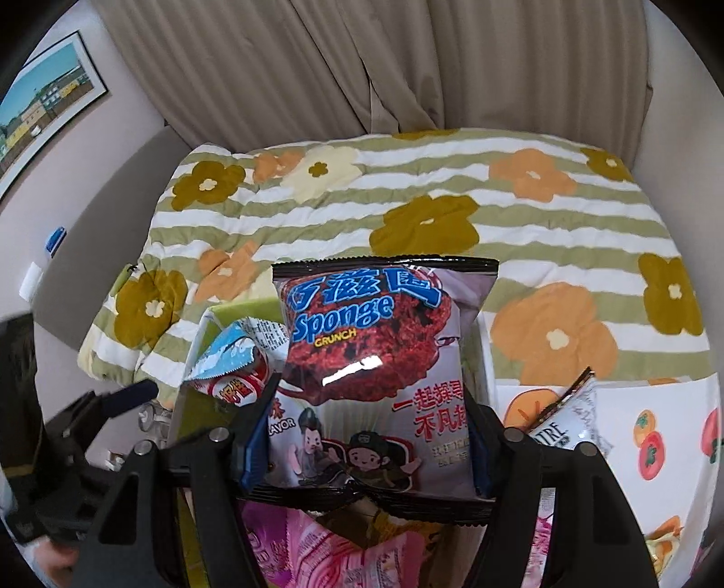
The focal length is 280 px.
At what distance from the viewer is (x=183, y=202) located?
0.755m

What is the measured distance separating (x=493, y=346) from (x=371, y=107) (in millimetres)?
904

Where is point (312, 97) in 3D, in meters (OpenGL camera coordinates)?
(-0.193, 0.817, -0.842)

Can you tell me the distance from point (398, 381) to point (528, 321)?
0.458 meters

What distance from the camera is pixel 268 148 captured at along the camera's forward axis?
100.1 centimetres

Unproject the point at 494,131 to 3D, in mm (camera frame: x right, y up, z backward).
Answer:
(441, 586, -708)

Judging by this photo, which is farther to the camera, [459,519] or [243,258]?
[243,258]

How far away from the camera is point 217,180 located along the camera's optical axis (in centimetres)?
81.7

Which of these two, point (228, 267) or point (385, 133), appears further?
point (385, 133)

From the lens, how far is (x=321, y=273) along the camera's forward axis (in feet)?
0.350

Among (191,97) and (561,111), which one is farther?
(191,97)

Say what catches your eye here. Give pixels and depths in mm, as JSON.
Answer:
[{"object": "Sponge bag", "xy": [375, 362], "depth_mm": 85}]

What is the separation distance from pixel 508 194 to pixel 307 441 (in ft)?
2.356

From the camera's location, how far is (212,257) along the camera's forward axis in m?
0.696

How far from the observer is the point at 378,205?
26.80 inches

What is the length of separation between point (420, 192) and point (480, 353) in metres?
0.611

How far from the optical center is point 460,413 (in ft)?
0.263

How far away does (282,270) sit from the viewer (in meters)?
0.112
